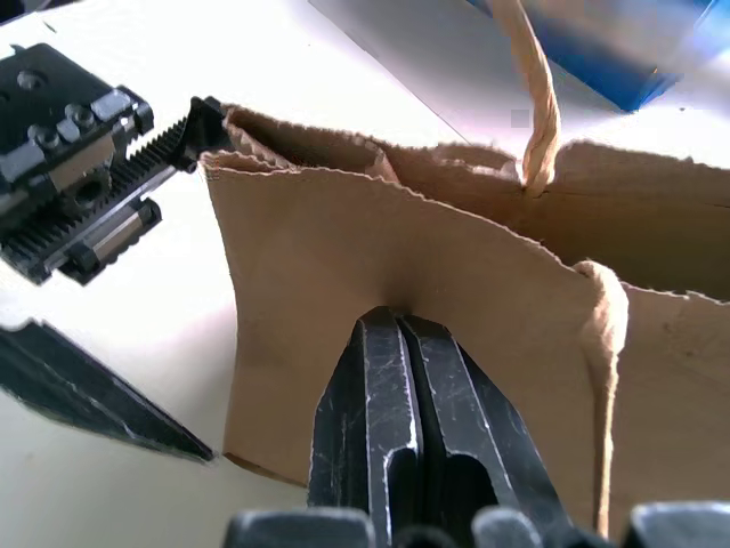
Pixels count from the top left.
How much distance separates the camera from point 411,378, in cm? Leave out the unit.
6.9
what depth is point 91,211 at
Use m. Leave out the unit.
0.129
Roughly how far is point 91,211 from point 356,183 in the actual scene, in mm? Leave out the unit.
87
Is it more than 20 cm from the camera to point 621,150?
no
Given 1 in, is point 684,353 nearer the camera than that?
no
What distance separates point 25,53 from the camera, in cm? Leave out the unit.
11.9
